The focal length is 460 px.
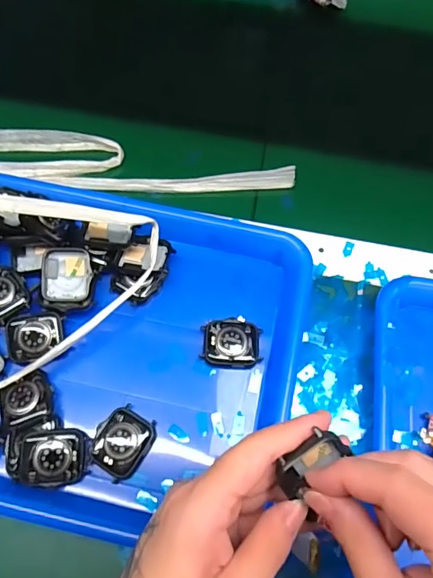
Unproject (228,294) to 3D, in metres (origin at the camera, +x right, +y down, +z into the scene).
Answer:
(0.011, 0.005, 0.391)

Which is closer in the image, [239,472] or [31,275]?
[239,472]

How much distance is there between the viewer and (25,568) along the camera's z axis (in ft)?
1.138

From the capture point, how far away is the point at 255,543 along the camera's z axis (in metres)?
0.212

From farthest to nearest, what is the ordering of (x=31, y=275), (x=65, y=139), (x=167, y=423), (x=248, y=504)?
1. (x=65, y=139)
2. (x=31, y=275)
3. (x=167, y=423)
4. (x=248, y=504)

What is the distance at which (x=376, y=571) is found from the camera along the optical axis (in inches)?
7.80

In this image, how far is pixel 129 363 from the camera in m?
0.363

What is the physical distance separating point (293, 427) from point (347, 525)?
0.048m

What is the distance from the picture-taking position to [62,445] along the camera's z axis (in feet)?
1.058

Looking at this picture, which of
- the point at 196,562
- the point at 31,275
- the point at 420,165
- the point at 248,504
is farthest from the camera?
the point at 420,165

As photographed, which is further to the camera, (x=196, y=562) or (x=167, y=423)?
(x=167, y=423)

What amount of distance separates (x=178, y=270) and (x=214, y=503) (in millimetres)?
223

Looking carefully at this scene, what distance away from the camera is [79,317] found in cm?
36.8

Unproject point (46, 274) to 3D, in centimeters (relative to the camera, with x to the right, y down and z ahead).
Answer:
(-13.5, -1.2, 36.4)

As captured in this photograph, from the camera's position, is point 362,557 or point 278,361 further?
point 278,361

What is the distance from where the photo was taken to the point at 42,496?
318mm

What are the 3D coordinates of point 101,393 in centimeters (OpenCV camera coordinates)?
(-8.9, 8.0, 35.3)

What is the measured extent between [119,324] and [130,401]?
0.204 feet

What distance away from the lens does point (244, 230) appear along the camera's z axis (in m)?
0.398

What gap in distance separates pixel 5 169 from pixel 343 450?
1.230 feet

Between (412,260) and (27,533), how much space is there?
391 mm

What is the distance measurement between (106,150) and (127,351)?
0.200m

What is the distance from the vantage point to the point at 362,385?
36.3 centimetres
